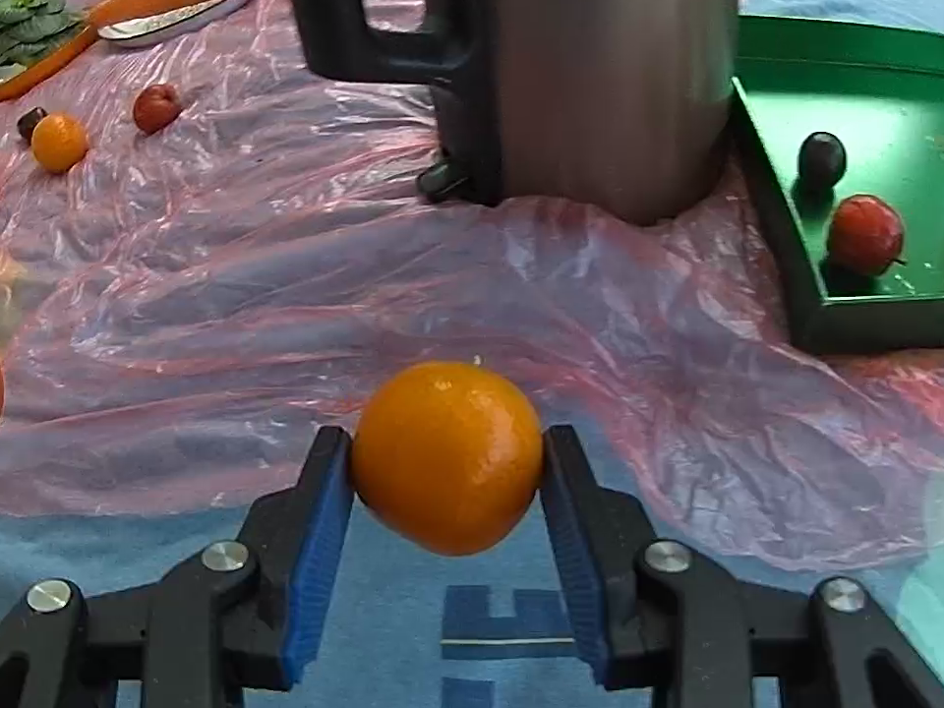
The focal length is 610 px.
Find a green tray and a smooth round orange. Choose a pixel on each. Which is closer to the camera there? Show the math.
Green tray: pixel (917, 110), depth ≈ 27.8 cm
Smooth round orange: pixel (448, 447), depth ≈ 10.5 cm
Comparison: 10.5 < 27.8
Closer: smooth round orange
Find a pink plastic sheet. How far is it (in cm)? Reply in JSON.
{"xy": [218, 283], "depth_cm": 25.9}
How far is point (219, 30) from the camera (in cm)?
44.2
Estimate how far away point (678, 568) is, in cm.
7.4
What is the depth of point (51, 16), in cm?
51.3
